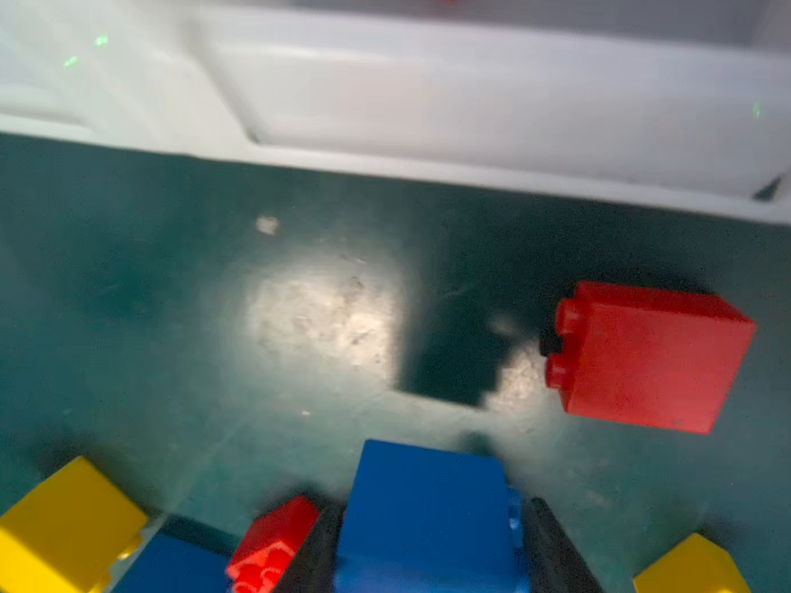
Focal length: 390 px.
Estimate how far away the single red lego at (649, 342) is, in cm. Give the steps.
Physical size ~ 3.6 cm
Endpoints: (637, 425), (657, 289)
Apparent size = sqrt((657 - 637)**2 + (425 - 289)**2) = 137 px
Distance from the camera = focal length * physical size / apparent size = 390 * 3.6 / 137 = 10.2 cm
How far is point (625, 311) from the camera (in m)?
0.098
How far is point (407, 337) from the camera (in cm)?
12.6
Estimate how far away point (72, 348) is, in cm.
14.5
